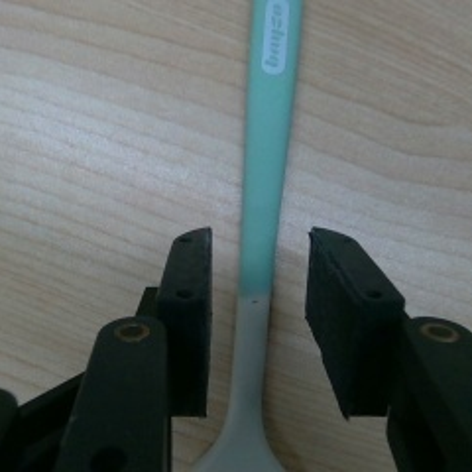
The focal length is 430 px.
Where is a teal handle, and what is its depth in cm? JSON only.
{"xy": [258, 236], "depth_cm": 12.7}
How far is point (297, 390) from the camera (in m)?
0.125
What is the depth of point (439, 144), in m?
0.132
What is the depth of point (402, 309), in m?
0.072
